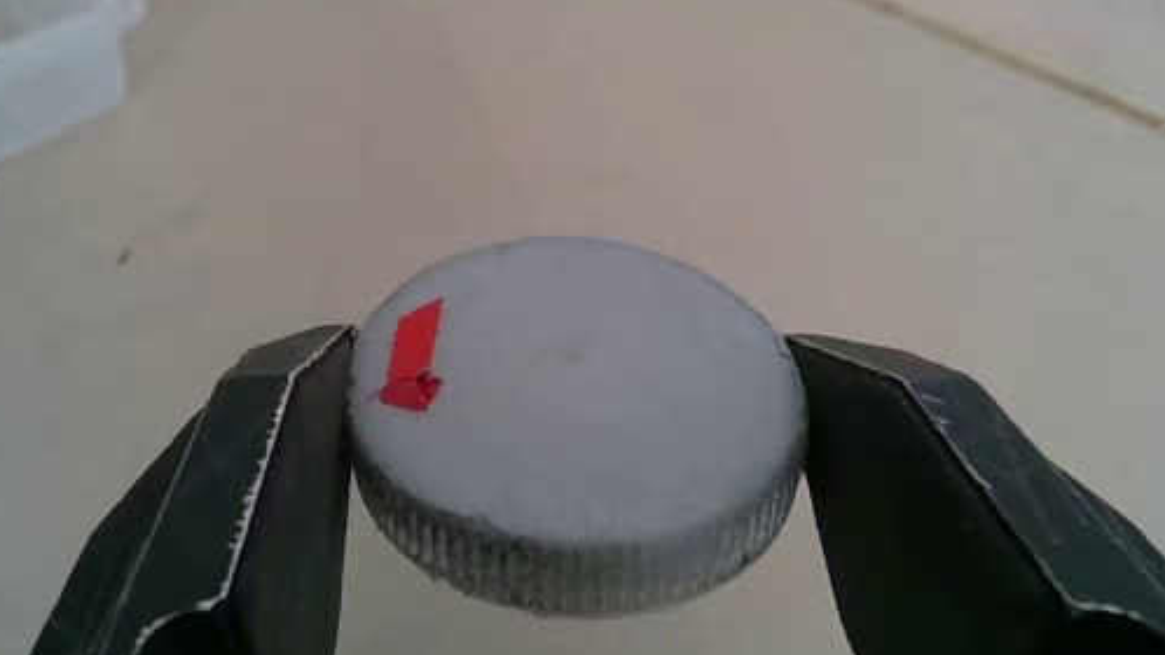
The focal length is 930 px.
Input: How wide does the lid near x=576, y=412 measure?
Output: 4.3 centimeters
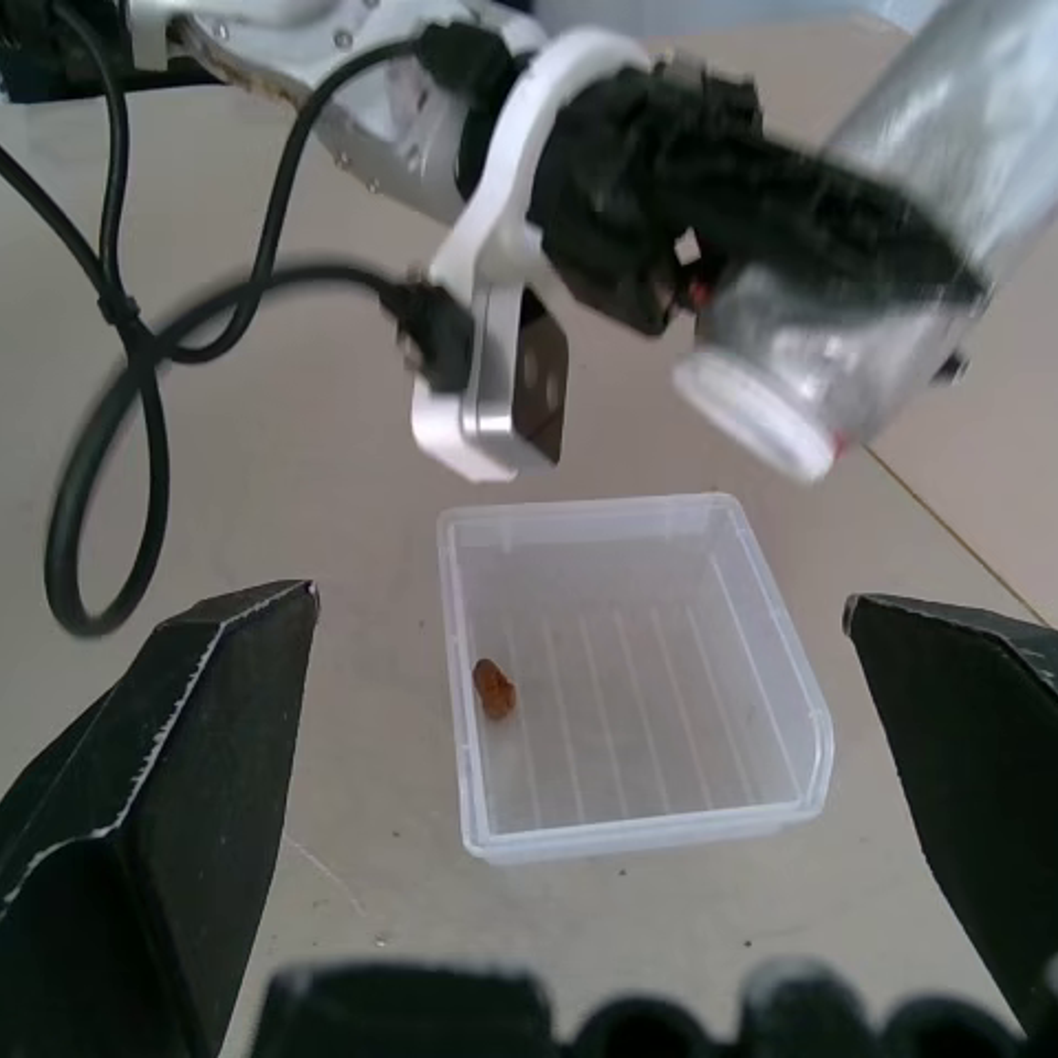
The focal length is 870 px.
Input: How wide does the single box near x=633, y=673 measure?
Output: 10.7 centimeters
